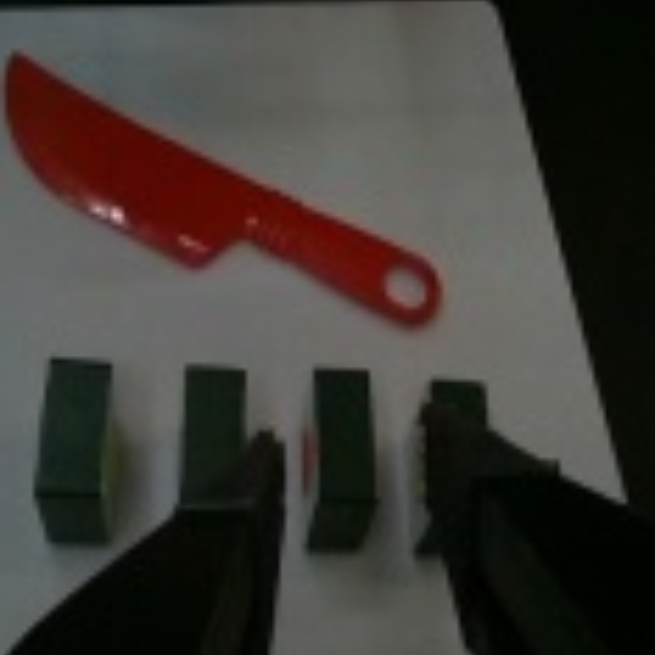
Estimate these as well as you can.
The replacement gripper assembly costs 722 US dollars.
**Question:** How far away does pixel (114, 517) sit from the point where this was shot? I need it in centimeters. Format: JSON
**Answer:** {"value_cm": 29.7}

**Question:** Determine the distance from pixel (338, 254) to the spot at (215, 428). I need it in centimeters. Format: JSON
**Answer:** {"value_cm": 9.1}

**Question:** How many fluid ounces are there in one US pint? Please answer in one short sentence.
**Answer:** There are 16 US fluid ounces in one US pint.

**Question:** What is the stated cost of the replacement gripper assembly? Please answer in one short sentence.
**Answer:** The replacement gripper assembly costs 722 US dollars.

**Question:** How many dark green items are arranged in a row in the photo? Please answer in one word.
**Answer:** Four

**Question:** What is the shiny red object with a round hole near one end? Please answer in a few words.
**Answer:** A red plastic knife

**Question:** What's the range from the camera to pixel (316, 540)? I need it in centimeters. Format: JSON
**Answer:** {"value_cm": 29.3}

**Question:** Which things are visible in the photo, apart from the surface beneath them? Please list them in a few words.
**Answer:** Red plastic knife, dark green blocks, black gripper fingers

